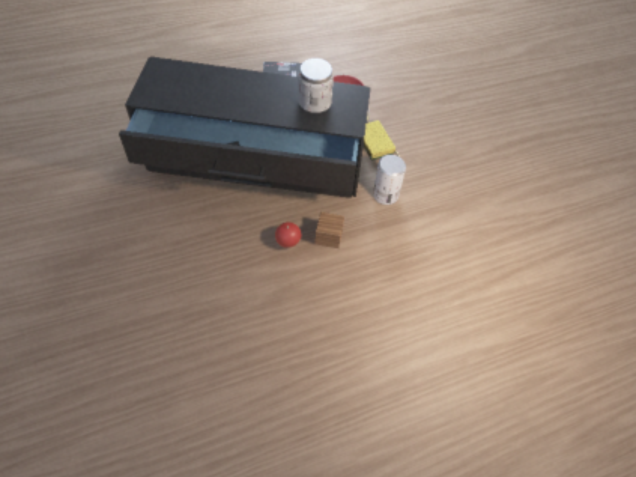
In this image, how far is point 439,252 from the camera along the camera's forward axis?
133.4cm

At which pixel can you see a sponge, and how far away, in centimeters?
(378,142), 148.2 centimeters

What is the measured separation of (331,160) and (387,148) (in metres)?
0.319

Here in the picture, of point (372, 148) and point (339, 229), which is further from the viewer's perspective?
point (372, 148)

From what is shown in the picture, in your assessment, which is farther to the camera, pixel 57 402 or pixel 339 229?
pixel 339 229

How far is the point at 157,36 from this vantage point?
1.713 meters

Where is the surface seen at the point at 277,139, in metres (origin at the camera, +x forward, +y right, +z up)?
(1.354, -0.096, 0.239)

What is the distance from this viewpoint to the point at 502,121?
5.179 ft

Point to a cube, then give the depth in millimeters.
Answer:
(330, 230), 1289 millimeters

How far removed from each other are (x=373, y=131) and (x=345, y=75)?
22.2 cm

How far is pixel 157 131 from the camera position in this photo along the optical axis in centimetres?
135.3

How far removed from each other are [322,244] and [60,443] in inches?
24.99

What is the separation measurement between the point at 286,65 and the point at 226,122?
352mm

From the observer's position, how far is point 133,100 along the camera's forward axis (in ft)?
4.141

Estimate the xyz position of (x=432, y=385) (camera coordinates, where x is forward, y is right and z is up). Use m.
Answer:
(1.161, 0.235, -0.300)

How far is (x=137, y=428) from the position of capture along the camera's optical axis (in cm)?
111.1

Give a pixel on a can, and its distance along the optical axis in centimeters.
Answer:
[388,179], 131.6 centimeters

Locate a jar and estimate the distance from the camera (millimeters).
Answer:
(314, 85), 1192 millimeters

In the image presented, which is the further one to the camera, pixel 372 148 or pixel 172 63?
pixel 372 148

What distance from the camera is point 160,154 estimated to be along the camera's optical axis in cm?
125.8

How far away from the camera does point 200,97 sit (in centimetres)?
127.5
